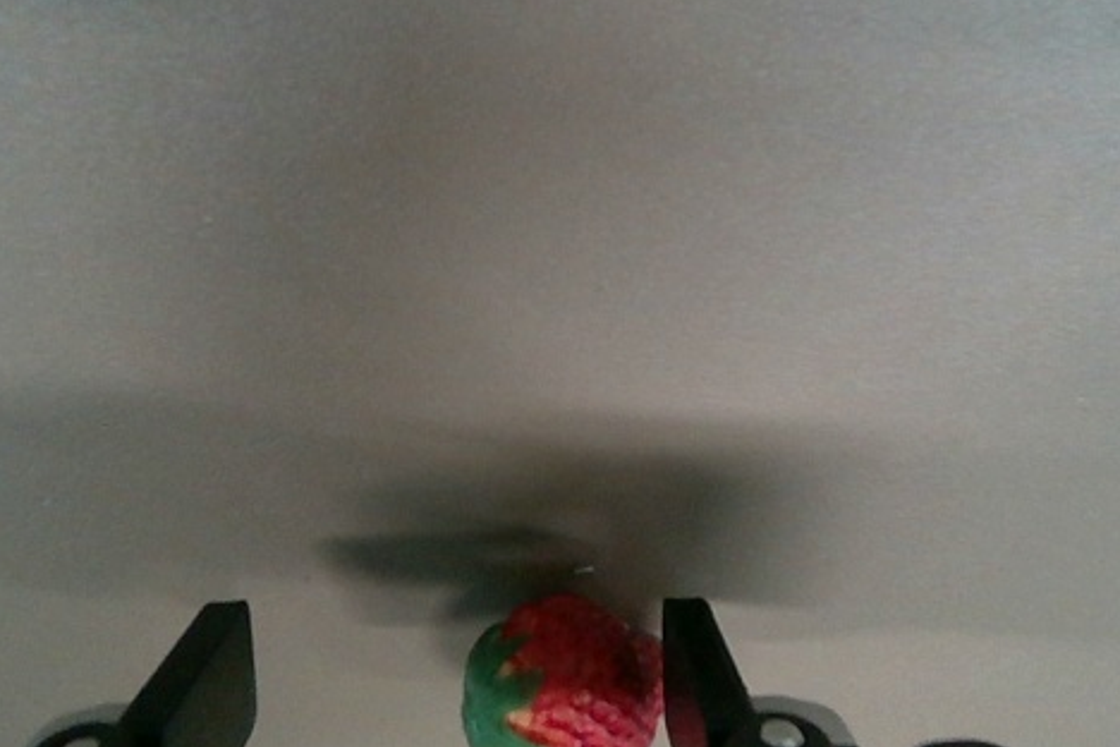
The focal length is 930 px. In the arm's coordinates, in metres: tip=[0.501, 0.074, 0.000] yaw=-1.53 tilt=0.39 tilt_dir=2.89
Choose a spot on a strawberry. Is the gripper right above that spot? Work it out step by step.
Strawberry: at (563, 681)
Going straight down, the gripper lands at: (465, 595)
Gap right in the image ~ 0.020 m
Gap up in the image ~ 0.003 m
Image right, in the arm's axes = (cos(yaw), sin(yaw)) = (cos(-1.53), sin(-1.53)) = (0.041, -0.999)
Image up, in the arm's axes = (-sin(yaw), cos(yaw)) = (0.999, 0.041)
Move = gap right * image right + gap up * image up = 0.020 * (0.041, -0.999) + 0.003 * (0.999, 0.041) = (0.004, -0.020) m
Target = tip + move = (0.501, 0.074) + (0.004, -0.020) = (0.505, 0.054) m
Distance to move = sqrt(0.004**2 + (-0.020)**2) = 0.02040 m
Lined up (within 0.02 m)? 0.02040 >= 0.02, so no
